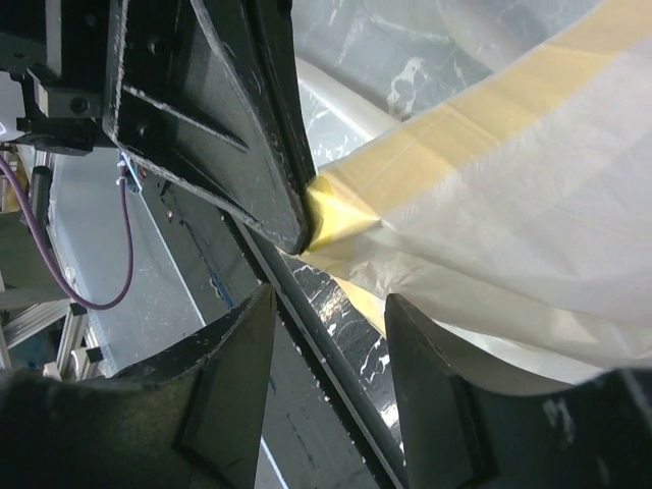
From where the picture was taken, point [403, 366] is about 108 mm away.
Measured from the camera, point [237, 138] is 130 mm away.
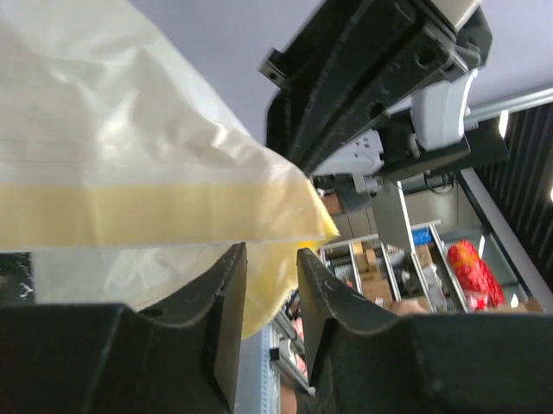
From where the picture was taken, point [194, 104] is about 145 mm away.
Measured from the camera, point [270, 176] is 152 mm away.
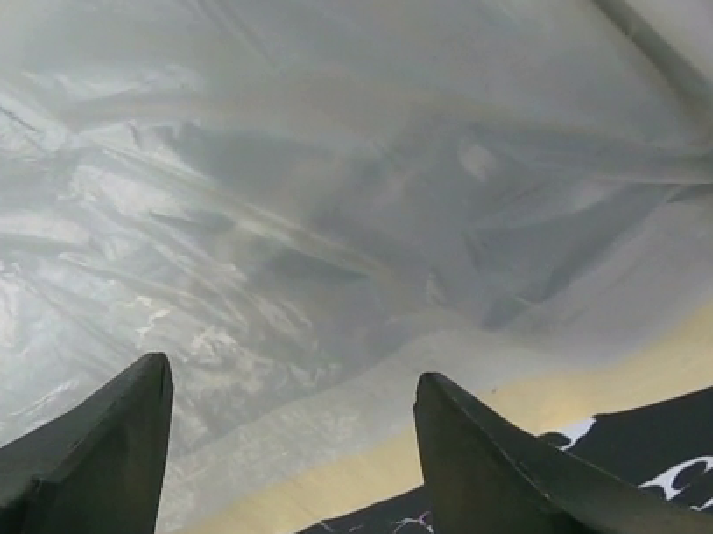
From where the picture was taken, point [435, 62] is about 132 mm away.
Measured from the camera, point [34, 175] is 149 mm away.
